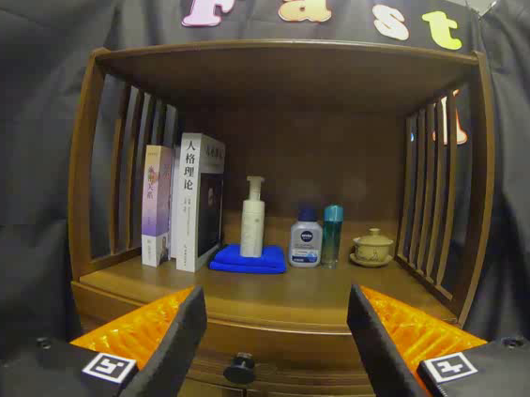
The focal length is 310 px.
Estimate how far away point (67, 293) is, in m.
0.75
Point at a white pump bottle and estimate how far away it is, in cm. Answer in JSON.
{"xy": [252, 206], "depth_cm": 57.2}
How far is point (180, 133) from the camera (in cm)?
69.6
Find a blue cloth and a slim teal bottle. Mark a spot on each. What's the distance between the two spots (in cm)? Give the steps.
Blue cloth: at (227, 261), depth ≈ 50.7 cm
Slim teal bottle: at (332, 230), depth ≈ 56.0 cm
Offset across the image ≈ 19.6 cm
Depth offset = 56.0 - 50.7 = 5.3 cm
Straight-line distance = √(offset across the image² + depth offset²) = √(19.6² + 5.3²) = 20.3 cm
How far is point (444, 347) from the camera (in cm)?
7.9
